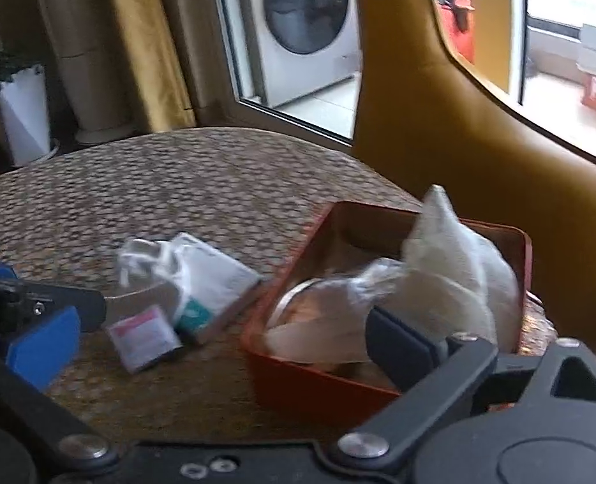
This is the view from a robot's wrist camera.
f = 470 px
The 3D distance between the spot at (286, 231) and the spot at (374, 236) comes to 11.2 centimeters.
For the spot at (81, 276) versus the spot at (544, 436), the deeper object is the spot at (81, 276).
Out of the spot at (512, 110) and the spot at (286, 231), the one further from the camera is the spot at (512, 110).
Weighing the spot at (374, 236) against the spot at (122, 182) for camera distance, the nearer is the spot at (374, 236).
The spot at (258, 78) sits 190.0 centimeters from the camera.
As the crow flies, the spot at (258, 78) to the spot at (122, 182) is 140.9 centimeters.
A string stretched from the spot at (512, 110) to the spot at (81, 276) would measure 69.5 centimeters.
